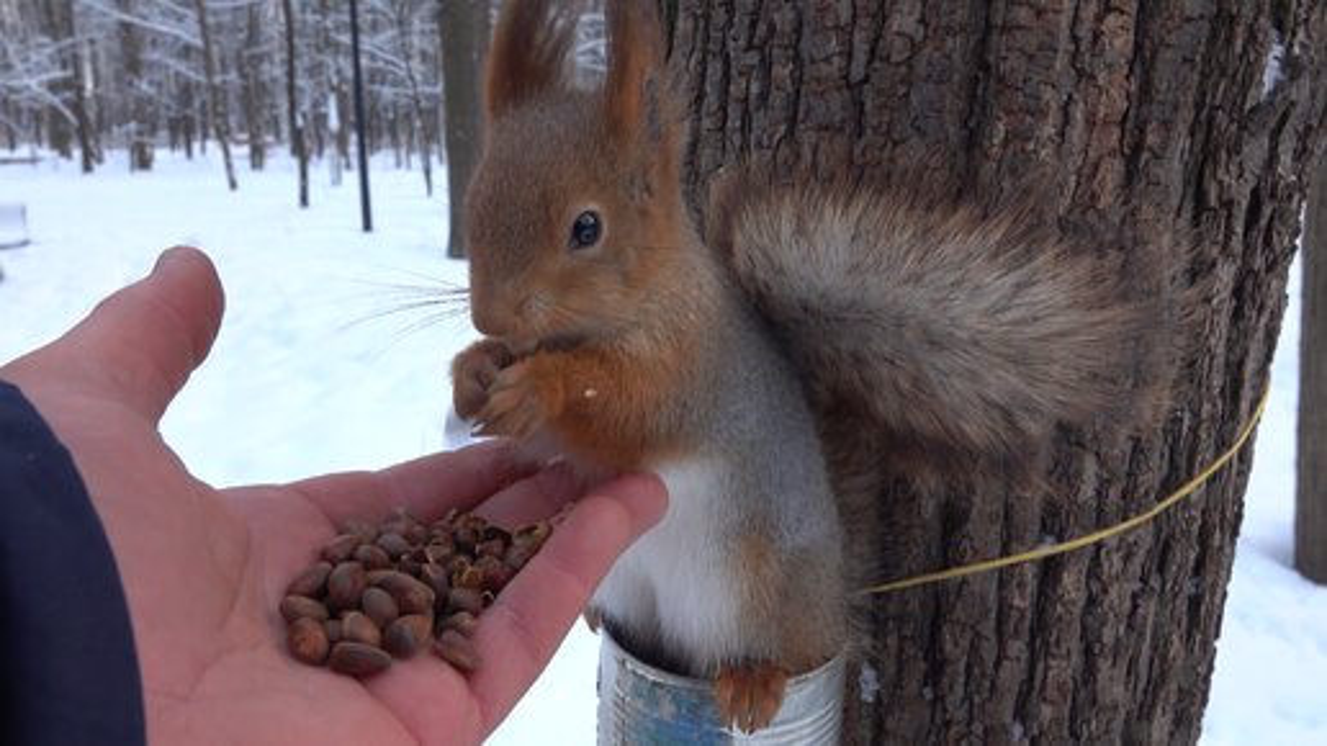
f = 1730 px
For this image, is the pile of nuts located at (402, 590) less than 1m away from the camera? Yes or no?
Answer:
yes
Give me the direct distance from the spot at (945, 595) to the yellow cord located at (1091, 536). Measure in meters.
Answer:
Approximately 0.044m.
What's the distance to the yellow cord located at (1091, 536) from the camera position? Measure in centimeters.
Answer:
Depth: 47.8cm.
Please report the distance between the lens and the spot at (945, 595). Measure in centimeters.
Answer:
It's about 49.1cm away.
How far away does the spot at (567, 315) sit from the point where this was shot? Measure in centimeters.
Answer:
It's about 44.3cm away.
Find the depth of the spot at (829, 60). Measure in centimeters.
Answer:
Depth: 48.2cm.
